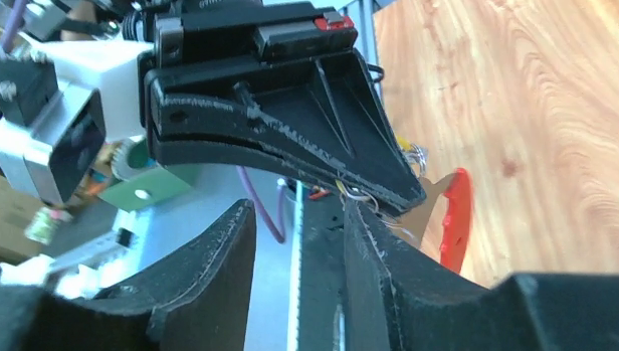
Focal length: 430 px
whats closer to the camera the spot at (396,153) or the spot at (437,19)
Between the spot at (437,19) and the spot at (396,153), the nearer to the camera turns out to be the spot at (396,153).
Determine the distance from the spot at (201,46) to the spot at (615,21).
Going straight from the spot at (201,46) to the spot at (615,21) covers 40.7 centimeters.
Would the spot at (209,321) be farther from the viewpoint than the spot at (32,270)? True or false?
False
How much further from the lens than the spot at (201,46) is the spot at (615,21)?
The distance from the camera to the spot at (615,21) exceeds that to the spot at (201,46) by 22.2 centimeters.
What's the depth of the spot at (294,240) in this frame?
The estimated depth of the spot at (294,240) from the camera is 51.1 centimeters.
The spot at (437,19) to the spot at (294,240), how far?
The direct distance between the spot at (437,19) and the spot at (294,240) works out to 33.6 centimeters.
